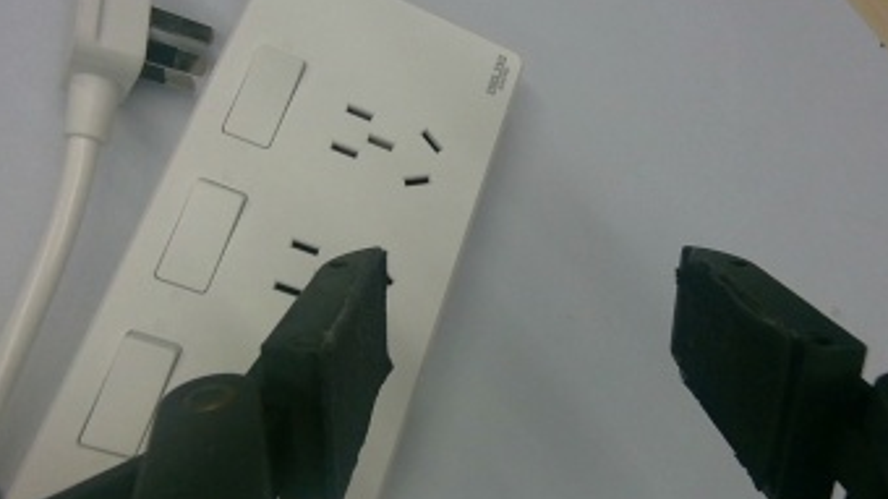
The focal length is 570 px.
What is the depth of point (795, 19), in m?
0.25
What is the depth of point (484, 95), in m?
0.18
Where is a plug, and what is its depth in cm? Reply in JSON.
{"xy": [137, 40], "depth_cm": 15.1}
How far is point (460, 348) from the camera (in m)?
0.19
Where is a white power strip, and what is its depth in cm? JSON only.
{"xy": [327, 163], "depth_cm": 16.5}
